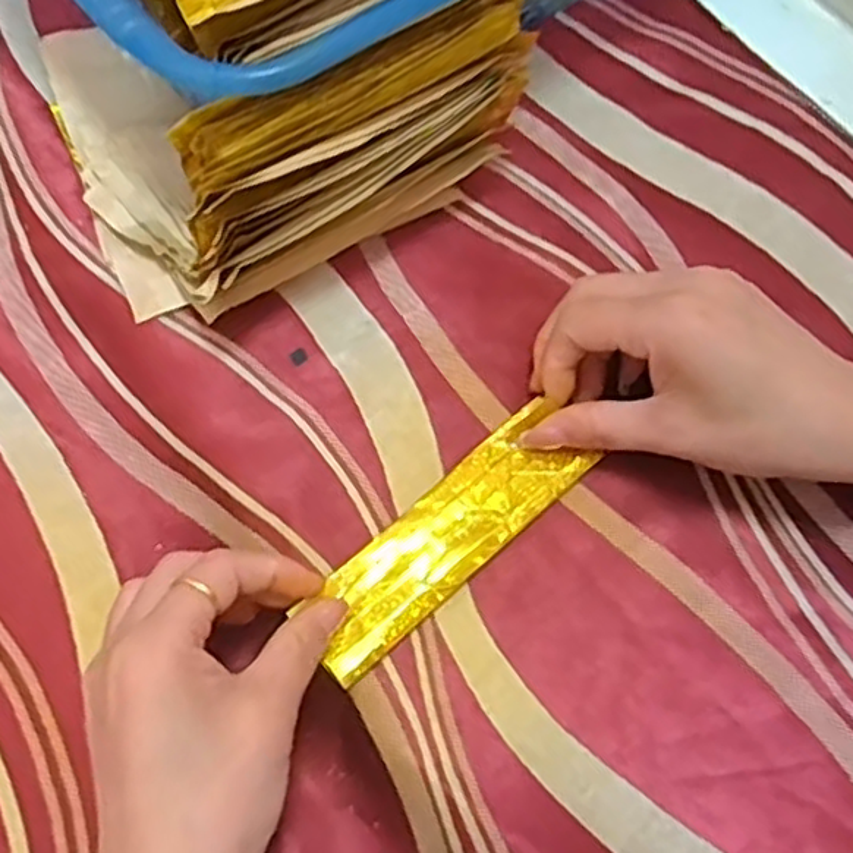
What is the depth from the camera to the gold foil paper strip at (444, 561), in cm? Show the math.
Opposite edges: (334, 679), (588, 451)
Physical size across the view ≈ 12.7 cm
Size in pixels = √((588 - 334)² + (679 - 451)²) = 341 px
Focal length ≈ 870 px
Depth = focal length · physical size / size in pixels = 870 · 12.7 / 341 = 32.4 cm
